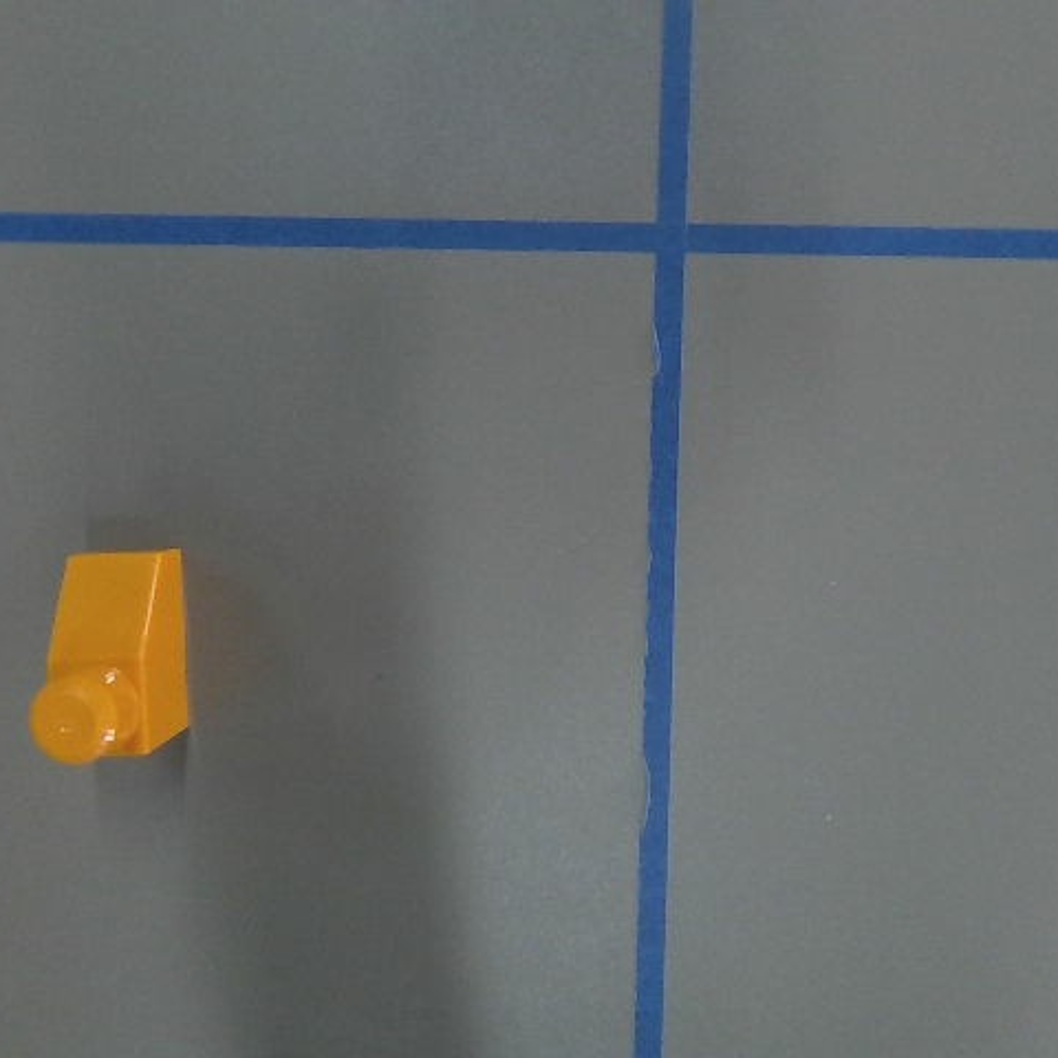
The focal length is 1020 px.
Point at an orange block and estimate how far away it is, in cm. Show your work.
Location: (111, 699)
Endpoints: (48, 660), (183, 654)
Size in pixels = √((183 − 48)² + (660 − 654)²) = 135 px
Real size ≈ 4.2 cm
Distance = focal length × real size ÷ size in pixels = 1020 × 4.2 ÷ 135 = 31.7 cm
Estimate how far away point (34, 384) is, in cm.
34.8
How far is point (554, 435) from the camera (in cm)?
34.9
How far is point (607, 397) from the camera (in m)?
0.348
